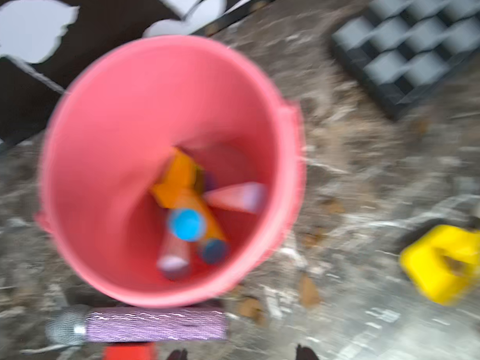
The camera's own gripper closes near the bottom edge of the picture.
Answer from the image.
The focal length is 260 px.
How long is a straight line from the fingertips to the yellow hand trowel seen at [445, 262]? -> It measures 34.7 centimeters.
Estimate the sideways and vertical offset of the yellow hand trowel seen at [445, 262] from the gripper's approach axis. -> It's 25.9 centimeters right and 11.3 centimeters down.
